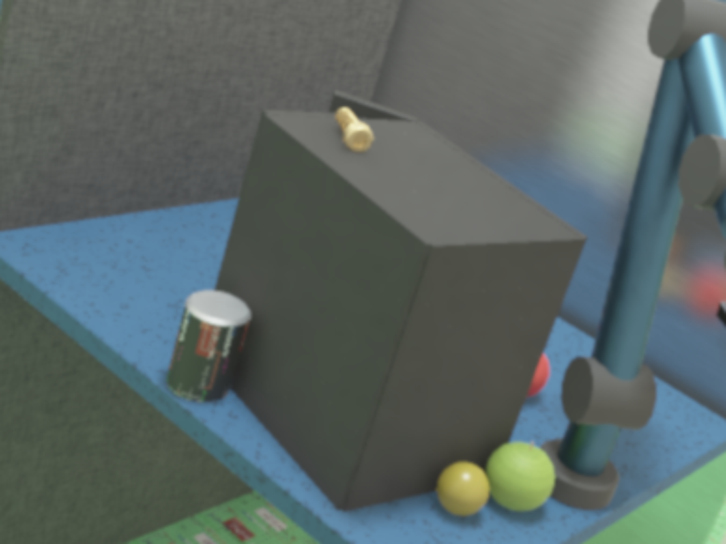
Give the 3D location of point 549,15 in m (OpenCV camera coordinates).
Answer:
(0.287, -0.395, 1.877)

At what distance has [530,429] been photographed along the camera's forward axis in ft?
5.205

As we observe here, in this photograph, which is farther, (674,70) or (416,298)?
(674,70)

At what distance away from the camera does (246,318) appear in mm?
1410

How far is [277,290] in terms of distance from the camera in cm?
139.2

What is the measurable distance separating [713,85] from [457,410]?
1.467 ft

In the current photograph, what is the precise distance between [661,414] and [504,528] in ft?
1.460

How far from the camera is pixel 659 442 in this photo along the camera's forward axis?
64.95 inches

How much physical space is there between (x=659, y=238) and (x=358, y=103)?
41.9 cm

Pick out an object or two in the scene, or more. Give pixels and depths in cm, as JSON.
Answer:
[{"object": "bolt", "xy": [354, 131], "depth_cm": 135.5}, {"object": "ball", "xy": [463, 488], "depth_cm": 134.1}, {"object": "can", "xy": [208, 346], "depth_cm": 139.7}]

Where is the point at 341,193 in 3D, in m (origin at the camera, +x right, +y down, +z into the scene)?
(-0.022, -0.082, 1.293)

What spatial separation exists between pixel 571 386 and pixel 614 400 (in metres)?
0.059

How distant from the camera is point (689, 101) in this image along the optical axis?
131.6 cm

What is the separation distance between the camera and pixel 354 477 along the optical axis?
51.39 inches

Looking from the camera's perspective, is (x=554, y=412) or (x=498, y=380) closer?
(x=498, y=380)

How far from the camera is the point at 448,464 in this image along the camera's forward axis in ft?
4.560

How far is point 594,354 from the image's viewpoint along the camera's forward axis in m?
1.422
